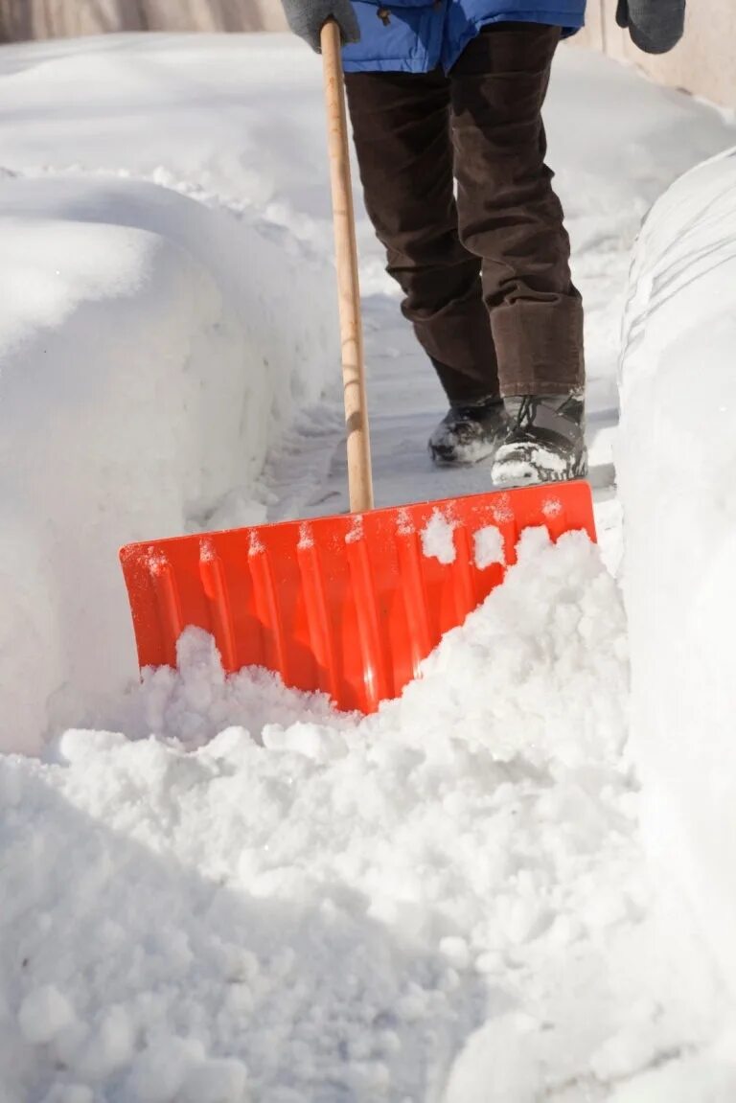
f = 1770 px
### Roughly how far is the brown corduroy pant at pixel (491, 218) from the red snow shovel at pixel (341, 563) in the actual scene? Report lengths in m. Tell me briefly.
0.66 metres

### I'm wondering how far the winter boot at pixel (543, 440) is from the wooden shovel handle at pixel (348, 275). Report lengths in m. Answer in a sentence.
They're about 0.39 metres apart.

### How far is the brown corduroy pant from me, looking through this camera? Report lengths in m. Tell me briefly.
Depth: 2.67 metres.

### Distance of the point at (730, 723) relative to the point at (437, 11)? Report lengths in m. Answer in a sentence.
It comes to 1.32 metres.

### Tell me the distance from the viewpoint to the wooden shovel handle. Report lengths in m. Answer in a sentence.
It's 2.54 metres away.

